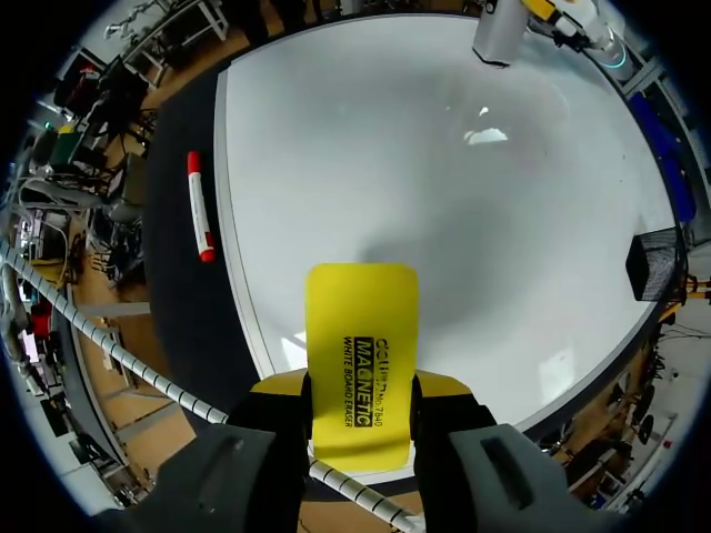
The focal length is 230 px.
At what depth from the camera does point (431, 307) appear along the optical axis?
17.4 cm

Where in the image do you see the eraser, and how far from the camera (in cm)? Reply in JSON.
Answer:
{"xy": [362, 345], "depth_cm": 8.9}

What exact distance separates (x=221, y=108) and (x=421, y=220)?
28.3cm

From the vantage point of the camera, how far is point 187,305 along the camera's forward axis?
19.6 cm

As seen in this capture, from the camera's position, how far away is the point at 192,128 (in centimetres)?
21.0

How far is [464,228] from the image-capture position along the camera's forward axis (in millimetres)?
174

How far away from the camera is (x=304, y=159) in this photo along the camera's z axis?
18.9 cm

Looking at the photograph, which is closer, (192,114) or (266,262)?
(266,262)

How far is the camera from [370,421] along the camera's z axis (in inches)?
3.35

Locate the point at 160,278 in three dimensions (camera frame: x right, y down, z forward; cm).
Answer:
(-23.8, 0.8, 20.2)

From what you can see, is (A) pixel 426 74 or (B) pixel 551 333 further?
(A) pixel 426 74

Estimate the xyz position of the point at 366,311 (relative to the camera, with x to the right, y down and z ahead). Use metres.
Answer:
(0.002, 0.015, 0.090)

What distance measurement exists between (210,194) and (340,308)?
0.21 meters

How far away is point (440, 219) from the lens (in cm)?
17.6

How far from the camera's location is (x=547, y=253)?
16.7cm

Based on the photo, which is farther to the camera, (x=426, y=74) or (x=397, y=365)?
(x=426, y=74)

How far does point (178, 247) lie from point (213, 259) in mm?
64

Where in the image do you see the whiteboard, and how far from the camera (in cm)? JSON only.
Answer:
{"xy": [390, 146], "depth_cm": 18.3}

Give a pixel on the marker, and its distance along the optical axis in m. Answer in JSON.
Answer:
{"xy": [199, 205], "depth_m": 0.192}
